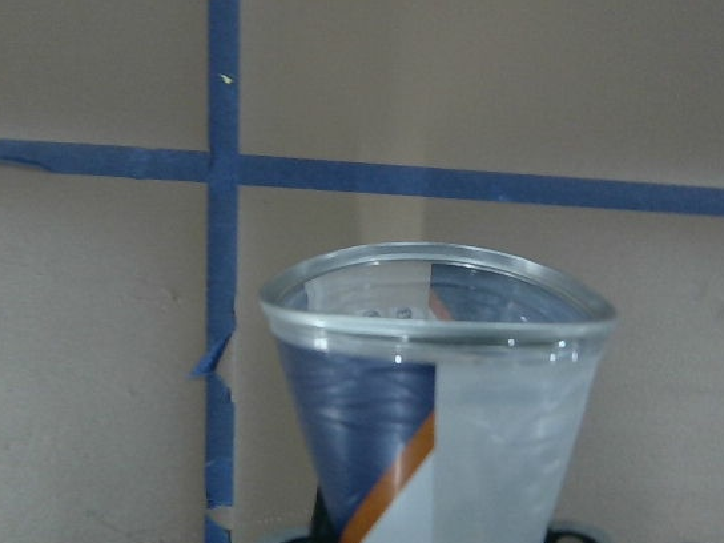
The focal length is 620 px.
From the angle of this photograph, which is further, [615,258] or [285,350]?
[615,258]

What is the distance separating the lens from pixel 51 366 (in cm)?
21.0

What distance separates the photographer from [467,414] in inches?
4.91

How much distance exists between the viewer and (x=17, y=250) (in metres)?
0.204

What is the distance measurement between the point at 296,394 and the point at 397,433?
0.034 metres

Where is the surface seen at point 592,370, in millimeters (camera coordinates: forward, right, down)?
(214, 81, 35)

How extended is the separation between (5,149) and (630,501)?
0.824 ft

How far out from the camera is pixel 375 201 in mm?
207

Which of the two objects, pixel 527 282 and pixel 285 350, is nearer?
pixel 285 350

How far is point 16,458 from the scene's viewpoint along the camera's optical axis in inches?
8.45

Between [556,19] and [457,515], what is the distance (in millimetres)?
160

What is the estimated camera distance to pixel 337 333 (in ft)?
0.450

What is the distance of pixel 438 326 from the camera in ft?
0.431

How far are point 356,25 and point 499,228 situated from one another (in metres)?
0.082

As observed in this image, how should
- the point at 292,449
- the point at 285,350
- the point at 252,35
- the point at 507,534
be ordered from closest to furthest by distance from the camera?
the point at 507,534, the point at 285,350, the point at 252,35, the point at 292,449

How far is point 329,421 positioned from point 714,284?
16.0cm

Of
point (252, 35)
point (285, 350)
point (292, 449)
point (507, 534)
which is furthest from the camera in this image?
point (292, 449)

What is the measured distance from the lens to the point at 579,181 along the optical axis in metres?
0.210

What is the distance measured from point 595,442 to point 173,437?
0.152 m

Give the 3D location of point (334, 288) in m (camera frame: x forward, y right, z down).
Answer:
(0.208, -0.009, 0.006)

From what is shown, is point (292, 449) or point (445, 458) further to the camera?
point (292, 449)

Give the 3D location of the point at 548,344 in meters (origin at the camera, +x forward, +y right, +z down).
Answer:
(0.205, 0.063, 0.024)

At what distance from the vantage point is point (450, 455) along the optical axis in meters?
0.123
